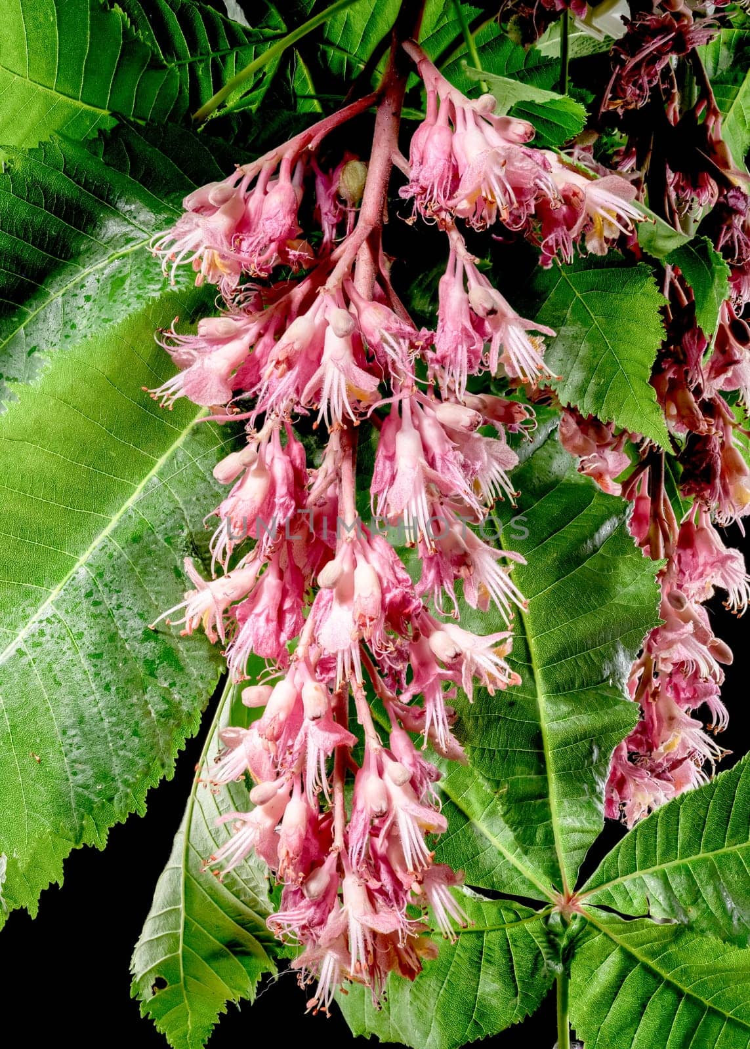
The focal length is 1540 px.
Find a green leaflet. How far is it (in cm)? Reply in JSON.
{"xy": [562, 660], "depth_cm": 30.5}
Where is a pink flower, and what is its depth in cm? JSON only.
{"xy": [268, 617], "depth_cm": 25.5}
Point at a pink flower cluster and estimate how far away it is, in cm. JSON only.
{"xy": [321, 529], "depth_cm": 25.9}
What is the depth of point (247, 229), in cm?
26.2
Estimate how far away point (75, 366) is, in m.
0.280
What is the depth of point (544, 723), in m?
0.307
